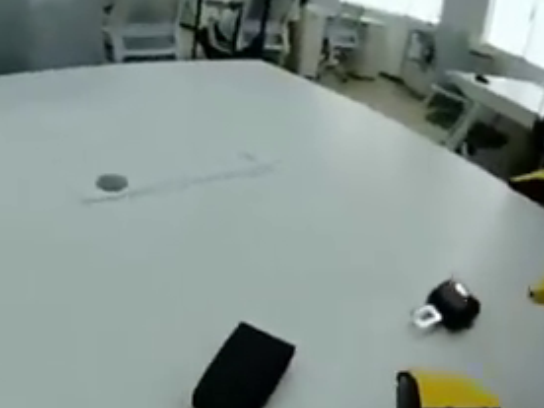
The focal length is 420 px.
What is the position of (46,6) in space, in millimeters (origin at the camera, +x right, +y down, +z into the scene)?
(-564, -517, 877)

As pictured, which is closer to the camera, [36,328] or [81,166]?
[36,328]

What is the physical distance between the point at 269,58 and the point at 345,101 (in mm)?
2209

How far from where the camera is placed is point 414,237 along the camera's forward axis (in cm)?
51.9

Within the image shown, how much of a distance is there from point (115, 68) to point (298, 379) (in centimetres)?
89.5

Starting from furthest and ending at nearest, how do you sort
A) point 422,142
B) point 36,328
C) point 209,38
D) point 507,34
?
1. point 507,34
2. point 209,38
3. point 422,142
4. point 36,328

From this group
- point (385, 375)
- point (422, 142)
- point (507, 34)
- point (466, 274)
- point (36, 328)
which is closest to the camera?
point (36, 328)

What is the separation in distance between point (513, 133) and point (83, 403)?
8.889ft

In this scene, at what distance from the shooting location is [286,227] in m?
0.48

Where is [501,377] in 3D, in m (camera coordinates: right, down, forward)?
(0.230, 0.164, 0.335)

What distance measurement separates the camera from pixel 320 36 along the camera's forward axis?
395.7 cm

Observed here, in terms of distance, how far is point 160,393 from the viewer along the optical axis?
268mm

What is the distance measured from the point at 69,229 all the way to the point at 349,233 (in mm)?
319

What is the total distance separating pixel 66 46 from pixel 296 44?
3199 millimetres

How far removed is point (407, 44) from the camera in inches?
177.11

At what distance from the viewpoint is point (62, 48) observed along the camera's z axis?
0.94m

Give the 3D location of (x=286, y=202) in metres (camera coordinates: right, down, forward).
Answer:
(0.019, -0.002, 0.531)

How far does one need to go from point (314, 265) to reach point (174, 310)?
158 mm

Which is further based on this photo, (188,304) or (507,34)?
(507,34)

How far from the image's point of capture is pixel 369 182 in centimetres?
63.2

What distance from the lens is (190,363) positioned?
0.30 metres

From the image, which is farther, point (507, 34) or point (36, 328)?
point (507, 34)

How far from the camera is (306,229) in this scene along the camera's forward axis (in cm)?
48.7
